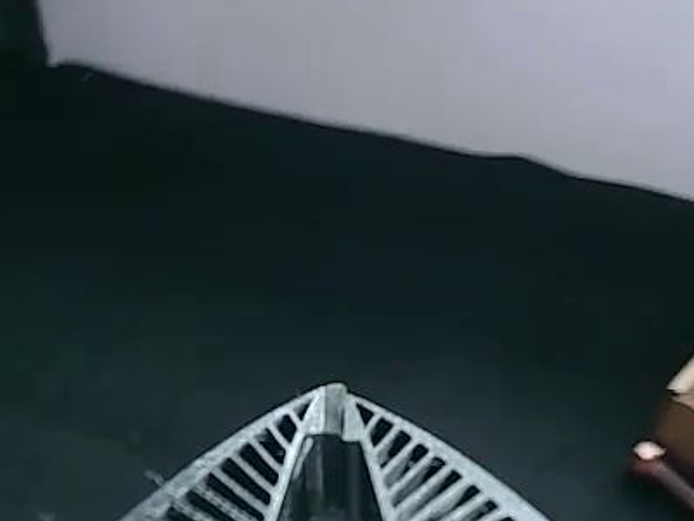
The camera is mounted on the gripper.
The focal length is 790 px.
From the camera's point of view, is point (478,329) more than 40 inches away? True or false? false
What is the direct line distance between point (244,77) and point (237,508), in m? About 0.548 meters.
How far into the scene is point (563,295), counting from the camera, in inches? Approximately 17.3 inches.
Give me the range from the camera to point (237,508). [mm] Its depth is about 101 millimeters.
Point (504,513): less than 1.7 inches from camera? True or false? false
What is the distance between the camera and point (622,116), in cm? Estimated at 52.2 centimeters.
